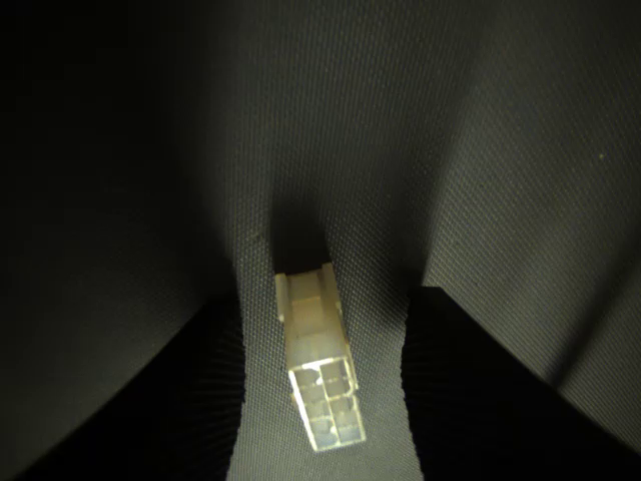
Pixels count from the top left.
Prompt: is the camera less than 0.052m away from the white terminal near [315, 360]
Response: no

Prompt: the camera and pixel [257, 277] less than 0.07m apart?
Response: no

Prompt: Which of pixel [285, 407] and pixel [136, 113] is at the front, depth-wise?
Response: pixel [136, 113]

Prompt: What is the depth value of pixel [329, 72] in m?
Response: 0.107m

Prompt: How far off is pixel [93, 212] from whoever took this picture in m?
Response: 0.114m

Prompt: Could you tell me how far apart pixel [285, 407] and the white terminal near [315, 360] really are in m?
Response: 0.044m

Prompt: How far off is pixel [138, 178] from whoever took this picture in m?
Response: 0.112m

